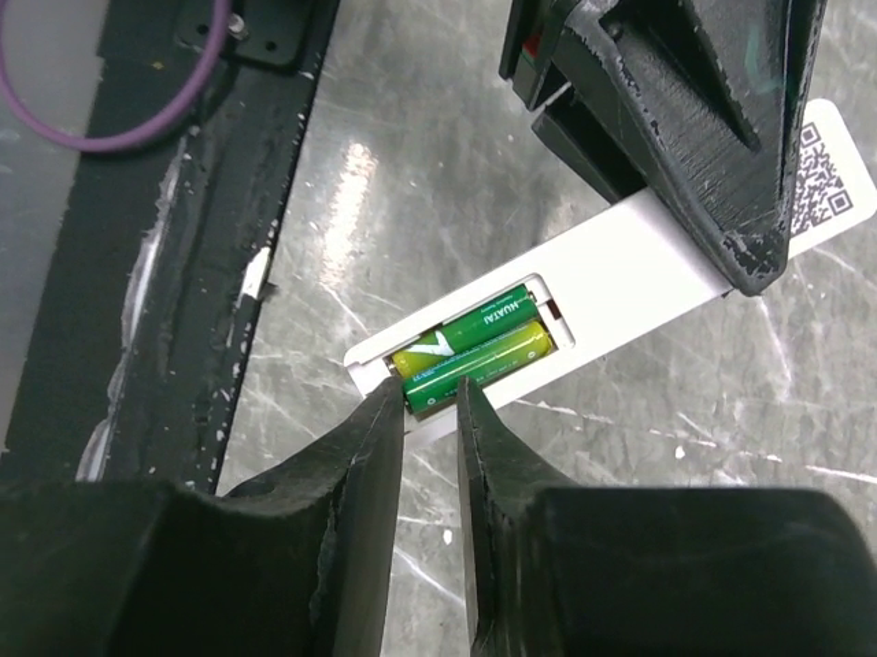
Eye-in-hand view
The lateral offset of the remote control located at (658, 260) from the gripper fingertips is 60 mm to the right.
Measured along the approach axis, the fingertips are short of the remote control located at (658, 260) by 23 mm.
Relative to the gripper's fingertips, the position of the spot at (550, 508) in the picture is lower.
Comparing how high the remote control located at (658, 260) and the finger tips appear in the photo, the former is higher.
